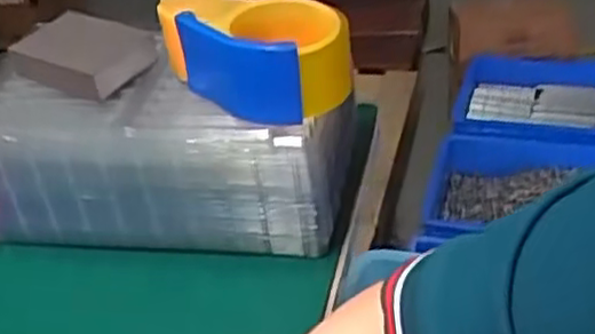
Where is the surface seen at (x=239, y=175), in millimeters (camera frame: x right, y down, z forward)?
(-39, 6, 531)

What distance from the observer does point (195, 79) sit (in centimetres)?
57.8

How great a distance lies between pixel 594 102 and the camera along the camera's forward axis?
167.5 cm

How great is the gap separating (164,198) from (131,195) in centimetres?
2.3

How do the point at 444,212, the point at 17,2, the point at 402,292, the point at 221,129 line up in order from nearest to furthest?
the point at 402,292 < the point at 221,129 < the point at 444,212 < the point at 17,2

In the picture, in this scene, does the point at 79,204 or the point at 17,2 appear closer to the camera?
the point at 79,204

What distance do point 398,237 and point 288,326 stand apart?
1.22 m

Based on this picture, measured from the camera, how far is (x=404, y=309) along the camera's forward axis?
354 mm

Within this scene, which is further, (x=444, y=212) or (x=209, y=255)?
(x=444, y=212)

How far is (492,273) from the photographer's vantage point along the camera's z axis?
1.066 ft

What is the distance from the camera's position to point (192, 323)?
0.56 m

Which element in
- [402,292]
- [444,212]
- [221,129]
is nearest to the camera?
[402,292]

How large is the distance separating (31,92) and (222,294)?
0.695ft

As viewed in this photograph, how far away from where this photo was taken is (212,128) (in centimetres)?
53.6

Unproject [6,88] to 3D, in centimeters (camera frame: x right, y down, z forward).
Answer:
(-23.0, -6.2, 61.4)

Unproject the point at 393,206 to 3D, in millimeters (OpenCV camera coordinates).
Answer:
(206, 86, 1740)

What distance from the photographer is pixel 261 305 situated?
561mm

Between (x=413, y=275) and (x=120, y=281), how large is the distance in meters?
0.28

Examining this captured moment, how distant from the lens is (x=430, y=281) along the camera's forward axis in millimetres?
353

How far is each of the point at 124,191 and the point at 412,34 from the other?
65.66 inches

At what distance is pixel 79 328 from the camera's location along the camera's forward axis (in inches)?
21.86

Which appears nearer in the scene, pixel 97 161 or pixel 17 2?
pixel 97 161

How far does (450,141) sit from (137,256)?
103.0 centimetres
